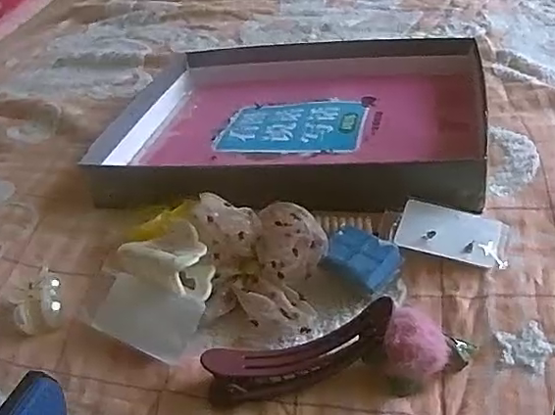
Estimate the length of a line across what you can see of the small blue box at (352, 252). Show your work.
Physical size: about 4.5 cm
Edge pixels: (329, 239), (395, 276)
Size in pixels = sqrt((395 - 329)^2 + (276 - 239)^2) = 76 px
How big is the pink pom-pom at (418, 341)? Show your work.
Physical size: about 3.2 cm
Edge pixels: (408, 377), (426, 316)
Size in pixels = sqrt((426 - 408)^2 + (377 - 316)^2) = 64 px
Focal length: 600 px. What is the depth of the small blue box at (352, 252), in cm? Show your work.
Depth = focal length * physical size / size in pixels = 600 * 4.5 / 76 = 35.5 cm
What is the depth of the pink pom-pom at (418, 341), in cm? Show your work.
Depth = focal length * physical size / size in pixels = 600 * 3.2 / 64 = 30.0 cm
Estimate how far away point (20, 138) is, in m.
0.580
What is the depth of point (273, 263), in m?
0.360
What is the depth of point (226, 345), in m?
0.340
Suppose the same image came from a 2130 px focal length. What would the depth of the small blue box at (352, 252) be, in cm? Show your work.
Depth = focal length * physical size / size in pixels = 2130 * 4.5 / 76 = 126.1 cm
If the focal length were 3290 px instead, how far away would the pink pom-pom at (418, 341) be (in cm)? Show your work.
Depth = focal length * physical size / size in pixels = 3290 * 3.2 / 64 = 164.5 cm
